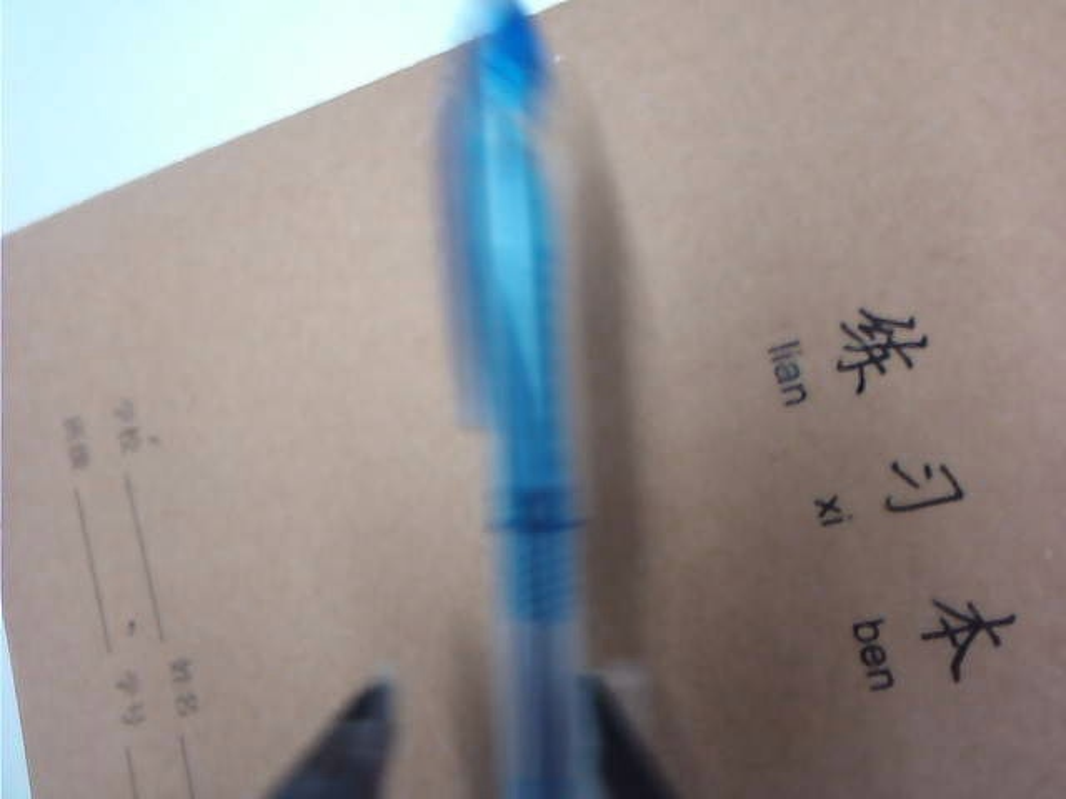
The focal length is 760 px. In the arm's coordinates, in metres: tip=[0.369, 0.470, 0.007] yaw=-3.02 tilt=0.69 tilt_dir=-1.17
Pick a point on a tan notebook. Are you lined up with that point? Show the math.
Tan notebook: at (250, 415)
Spot straight below the gripper: (532, 639)
Error right in the picture ≈ -0.056 m
Error up in the picture ≈ 0.037 m
Picture right, in the arm's axes = (cos(yaw), sin(yaw)) = (cos(-3.02), sin(-3.02)) = (-0.993, -0.121)
Picture up, in the arm's axes = (-sin(yaw), cos(yaw)) = (0.121, -0.993)
Move = error right * picture right + error up * picture up = -0.056 * (-0.993, -0.121) + 0.037 * (0.121, -0.993) = (0.060, -0.030) m
New position = tip + move = (0.369, 0.470) + (0.060, -0.030) = (0.429, 0.440) m
Distance to move = sqrt(0.060^2 + (-0.030)^2) = 0.067 m
Lined up (within 0.02 m)? 0.067 >= 0.02, so no
